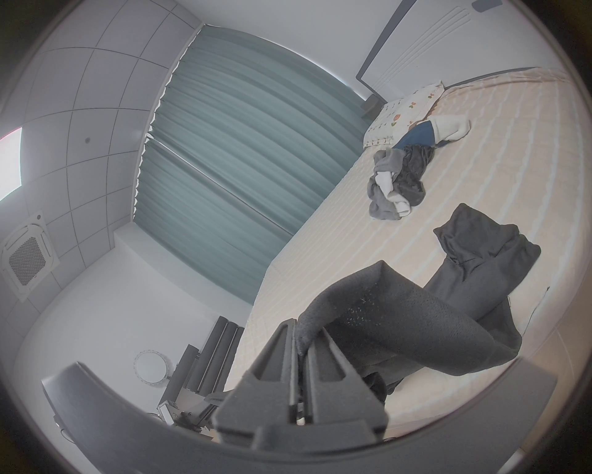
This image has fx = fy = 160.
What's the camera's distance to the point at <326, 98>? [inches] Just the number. 50.3
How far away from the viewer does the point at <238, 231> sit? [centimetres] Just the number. 206.6
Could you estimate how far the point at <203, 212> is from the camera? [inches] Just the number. 78.0
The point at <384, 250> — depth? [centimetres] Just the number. 42.4
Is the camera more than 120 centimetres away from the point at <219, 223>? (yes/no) Yes
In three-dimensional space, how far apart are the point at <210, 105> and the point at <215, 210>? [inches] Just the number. 50.8
